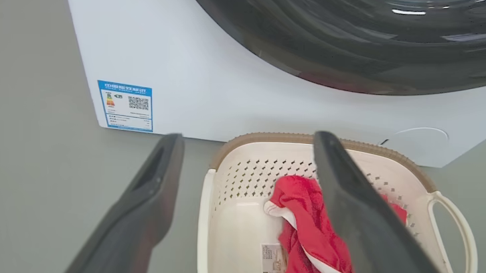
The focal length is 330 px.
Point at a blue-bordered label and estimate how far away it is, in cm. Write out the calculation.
Position in the image: (128, 99)
Opposite edges: (102, 103), (152, 109)
Size in pixels = sqrt((152 - 102)^2 + (109 - 103)^2) = 50 px
True size ≈ 7.2 cm
Distance = focal length * true size / size in pixels = 330 * 7.2 / 50 = 47.5 cm
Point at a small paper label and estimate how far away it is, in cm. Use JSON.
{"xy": [273, 256], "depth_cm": 47.1}
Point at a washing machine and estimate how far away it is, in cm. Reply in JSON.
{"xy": [369, 1], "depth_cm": 32.9}
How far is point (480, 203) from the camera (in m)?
0.605
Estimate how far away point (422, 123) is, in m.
0.498
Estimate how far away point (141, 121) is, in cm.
51.4
